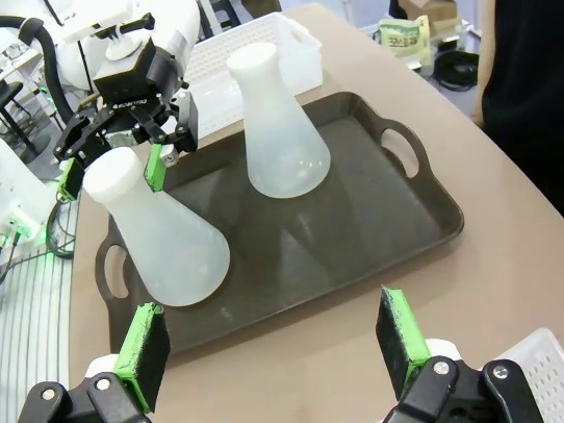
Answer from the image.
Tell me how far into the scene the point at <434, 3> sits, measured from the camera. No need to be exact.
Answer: 1.83 m.
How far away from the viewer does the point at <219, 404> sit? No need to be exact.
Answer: 0.32 m.
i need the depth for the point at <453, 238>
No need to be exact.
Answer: 0.34 m.
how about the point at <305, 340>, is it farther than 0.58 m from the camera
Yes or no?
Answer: No.
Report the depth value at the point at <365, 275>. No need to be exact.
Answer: 0.34 m.
